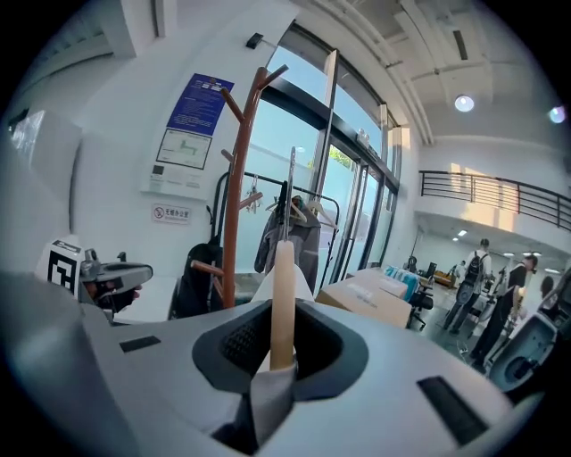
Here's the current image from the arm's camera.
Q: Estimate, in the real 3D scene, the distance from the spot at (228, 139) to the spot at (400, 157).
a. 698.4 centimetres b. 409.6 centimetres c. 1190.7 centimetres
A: b. 409.6 centimetres
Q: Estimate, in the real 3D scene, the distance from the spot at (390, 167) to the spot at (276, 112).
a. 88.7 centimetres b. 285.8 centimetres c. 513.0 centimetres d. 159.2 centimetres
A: b. 285.8 centimetres
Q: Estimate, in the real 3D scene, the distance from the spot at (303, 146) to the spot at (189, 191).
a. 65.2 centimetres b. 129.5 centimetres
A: b. 129.5 centimetres
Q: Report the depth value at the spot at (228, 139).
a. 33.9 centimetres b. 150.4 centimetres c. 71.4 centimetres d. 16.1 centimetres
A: c. 71.4 centimetres
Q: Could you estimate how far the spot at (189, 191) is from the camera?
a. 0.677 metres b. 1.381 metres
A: a. 0.677 metres
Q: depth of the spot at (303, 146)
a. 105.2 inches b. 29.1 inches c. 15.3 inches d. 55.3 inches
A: d. 55.3 inches
